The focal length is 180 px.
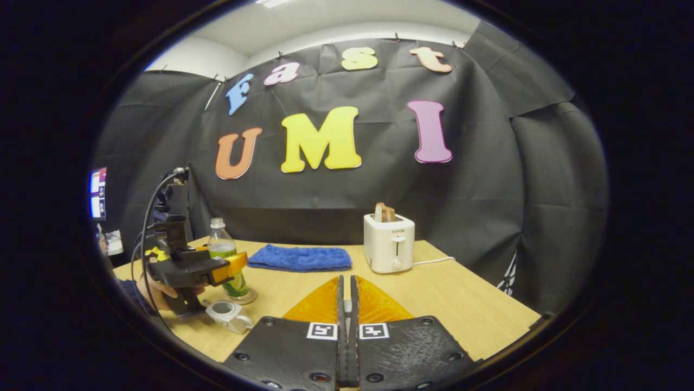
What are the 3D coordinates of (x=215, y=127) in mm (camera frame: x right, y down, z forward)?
(-907, -556, 827)

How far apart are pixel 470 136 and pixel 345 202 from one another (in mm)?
606

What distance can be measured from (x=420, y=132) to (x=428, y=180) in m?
0.210

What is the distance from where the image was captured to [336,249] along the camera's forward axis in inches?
23.20

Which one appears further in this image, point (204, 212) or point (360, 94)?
point (204, 212)

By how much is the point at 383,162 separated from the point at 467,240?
50.0 centimetres

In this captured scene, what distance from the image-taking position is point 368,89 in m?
0.675

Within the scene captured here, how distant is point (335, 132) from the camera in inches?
27.12

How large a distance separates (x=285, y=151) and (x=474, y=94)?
3.141 feet

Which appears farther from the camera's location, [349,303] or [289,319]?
[349,303]

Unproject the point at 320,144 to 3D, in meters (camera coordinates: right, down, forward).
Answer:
(-0.119, -0.266, 0.699)

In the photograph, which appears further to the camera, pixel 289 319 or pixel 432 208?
pixel 432 208

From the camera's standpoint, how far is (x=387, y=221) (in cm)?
51.1

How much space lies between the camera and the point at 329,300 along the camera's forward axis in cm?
9.5

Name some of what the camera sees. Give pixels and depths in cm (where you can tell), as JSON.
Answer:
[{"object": "bottle", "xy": [236, 287], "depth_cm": 26.9}, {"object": "small glass teapot", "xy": [226, 315]}]

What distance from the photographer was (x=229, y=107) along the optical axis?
32.75 inches

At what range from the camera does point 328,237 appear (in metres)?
0.703

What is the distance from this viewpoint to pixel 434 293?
0.985 feet
